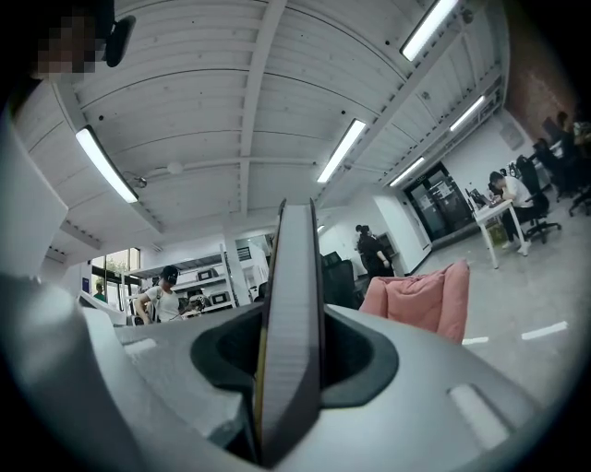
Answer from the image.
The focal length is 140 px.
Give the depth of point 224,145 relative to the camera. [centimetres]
roughly 162.0 centimetres
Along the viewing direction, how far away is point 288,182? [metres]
roughly 2.918 metres
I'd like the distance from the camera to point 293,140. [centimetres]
roughly 195.9 centimetres
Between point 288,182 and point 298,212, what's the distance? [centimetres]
roughly 304.5 centimetres
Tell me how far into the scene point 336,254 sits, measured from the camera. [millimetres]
roughly 1754 millimetres
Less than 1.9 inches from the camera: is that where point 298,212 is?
no
